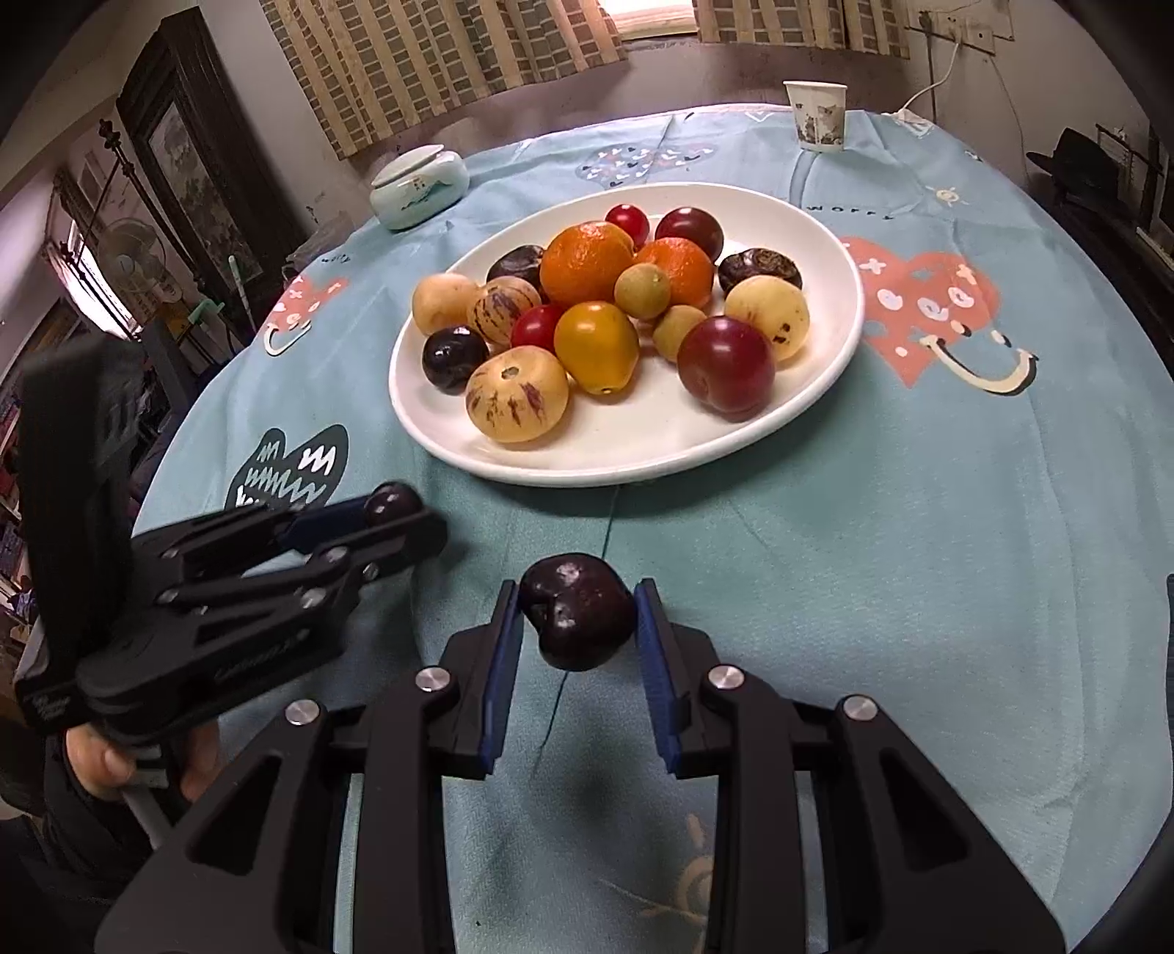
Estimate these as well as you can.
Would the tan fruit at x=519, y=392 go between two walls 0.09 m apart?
yes
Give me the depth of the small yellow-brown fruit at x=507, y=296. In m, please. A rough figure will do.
0.22 m
